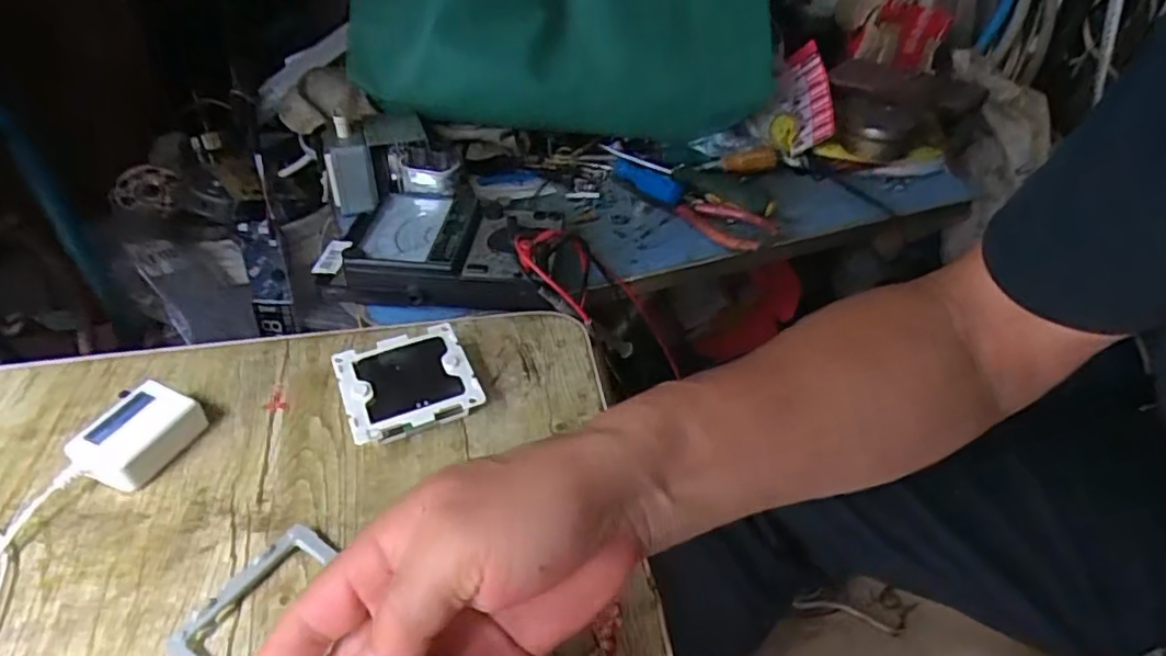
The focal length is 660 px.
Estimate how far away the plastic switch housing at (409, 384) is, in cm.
44.4
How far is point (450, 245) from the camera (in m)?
0.539
